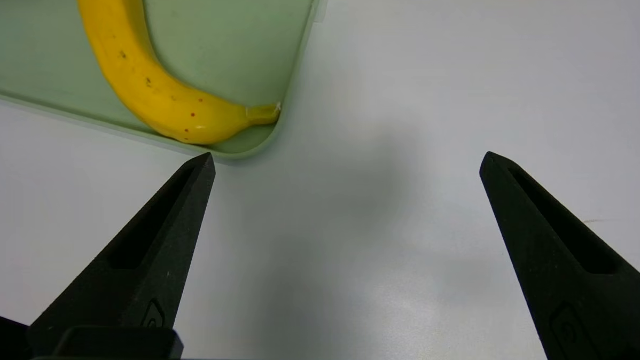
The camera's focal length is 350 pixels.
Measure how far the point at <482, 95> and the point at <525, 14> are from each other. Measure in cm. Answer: 6.5
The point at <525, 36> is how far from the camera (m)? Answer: 0.229
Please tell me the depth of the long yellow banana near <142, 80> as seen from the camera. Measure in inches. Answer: 7.9
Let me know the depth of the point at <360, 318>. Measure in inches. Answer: 8.5
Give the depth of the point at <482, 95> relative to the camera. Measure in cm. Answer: 22.7
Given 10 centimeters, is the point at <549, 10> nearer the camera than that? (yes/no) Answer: No.
